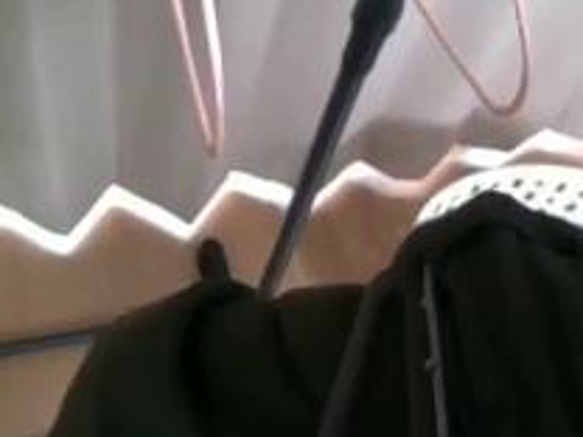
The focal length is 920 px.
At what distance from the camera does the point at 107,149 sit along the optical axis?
4.511 feet

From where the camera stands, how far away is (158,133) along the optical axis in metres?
1.350

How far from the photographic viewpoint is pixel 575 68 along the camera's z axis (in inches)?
56.07

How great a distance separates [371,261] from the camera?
1.549 meters

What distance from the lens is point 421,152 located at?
61.66 inches

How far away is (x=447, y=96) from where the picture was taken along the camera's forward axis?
1.419 meters

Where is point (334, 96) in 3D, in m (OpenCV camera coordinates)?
(0.040, -0.102, 0.794)

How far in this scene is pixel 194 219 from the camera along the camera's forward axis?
4.974ft

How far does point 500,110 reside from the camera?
1474mm

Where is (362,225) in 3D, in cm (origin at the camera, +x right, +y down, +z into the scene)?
(12.7, 1.3, 158.0)

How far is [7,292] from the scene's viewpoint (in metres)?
1.402

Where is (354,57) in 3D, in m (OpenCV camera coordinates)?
(0.052, -0.126, 0.741)
